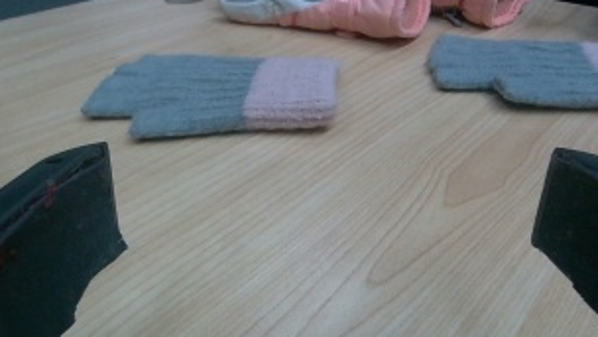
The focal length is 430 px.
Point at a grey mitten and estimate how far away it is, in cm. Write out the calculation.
Pixel: (187, 95)
Opposite edges: (89, 97), (335, 97)
Apparent size = 335 - 89 = 246 px
Actual size ≈ 15.7 cm
Depth = focal length × actual size / apparent size = 430 × 15.7 / 246 = 27.4 cm
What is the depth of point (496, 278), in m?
0.159
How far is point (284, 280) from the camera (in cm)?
16.1
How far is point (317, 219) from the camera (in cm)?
18.8
